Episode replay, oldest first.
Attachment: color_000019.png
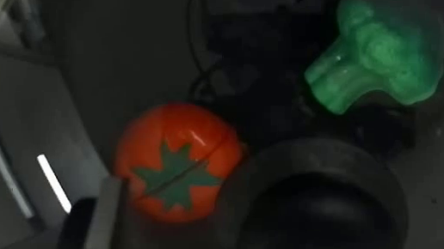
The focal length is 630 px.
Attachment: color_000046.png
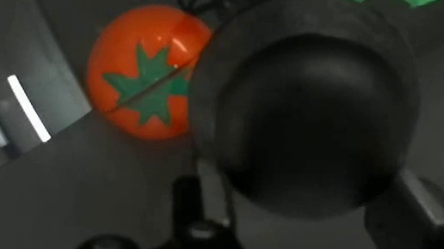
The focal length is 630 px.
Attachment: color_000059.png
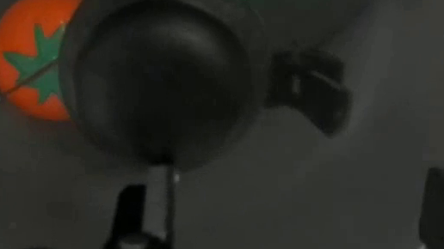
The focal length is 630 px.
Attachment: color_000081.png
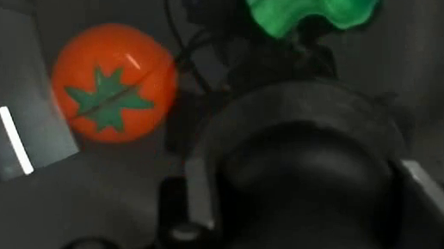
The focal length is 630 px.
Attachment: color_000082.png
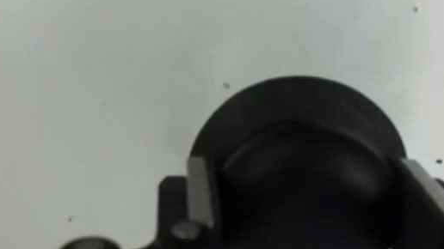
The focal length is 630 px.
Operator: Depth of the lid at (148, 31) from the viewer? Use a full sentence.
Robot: The range from the camera to the lid at (148, 31) is 35 cm.
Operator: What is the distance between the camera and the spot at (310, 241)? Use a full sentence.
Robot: Along the camera's viewing axis, the spot at (310, 241) is 16 cm out.
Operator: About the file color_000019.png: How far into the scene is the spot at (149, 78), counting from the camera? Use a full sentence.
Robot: In camera coordinates, the spot at (149, 78) has a depth of 31 cm.
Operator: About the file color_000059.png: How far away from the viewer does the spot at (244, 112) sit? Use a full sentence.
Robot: The camera is separated from the spot at (244, 112) by 17 cm.
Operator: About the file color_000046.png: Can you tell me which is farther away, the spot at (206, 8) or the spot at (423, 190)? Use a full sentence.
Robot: Of the spot at (206, 8) and the spot at (423, 190), the more remote from the camera is the spot at (206, 8).
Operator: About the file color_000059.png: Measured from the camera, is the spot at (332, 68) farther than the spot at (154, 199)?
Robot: Yes.
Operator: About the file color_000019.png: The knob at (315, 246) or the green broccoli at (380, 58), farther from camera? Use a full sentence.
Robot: Of the knob at (315, 246) and the green broccoli at (380, 58), the more distant from the viewpoint is the green broccoli.
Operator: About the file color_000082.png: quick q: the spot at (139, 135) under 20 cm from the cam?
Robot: No.
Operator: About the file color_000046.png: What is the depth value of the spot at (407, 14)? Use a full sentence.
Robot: Along the camera's viewing axis, the spot at (407, 14) is 27 cm out.
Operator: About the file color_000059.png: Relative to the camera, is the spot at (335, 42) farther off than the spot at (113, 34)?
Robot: Yes.
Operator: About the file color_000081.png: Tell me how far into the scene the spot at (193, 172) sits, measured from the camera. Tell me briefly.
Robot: The spot at (193, 172) is at a depth of 16 cm.
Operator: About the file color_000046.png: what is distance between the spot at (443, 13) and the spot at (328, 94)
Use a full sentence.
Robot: The distance of the spot at (443, 13) from the spot at (328, 94) is about 15 cm.
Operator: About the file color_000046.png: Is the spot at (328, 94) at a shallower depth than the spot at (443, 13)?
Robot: Yes.
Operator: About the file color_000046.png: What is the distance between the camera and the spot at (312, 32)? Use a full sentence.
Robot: Judging by eye, the spot at (312, 32) is 14 cm from the camera.
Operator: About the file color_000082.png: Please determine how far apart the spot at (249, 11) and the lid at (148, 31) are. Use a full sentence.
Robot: The distance of the spot at (249, 11) from the lid at (148, 31) is about 6 cm.
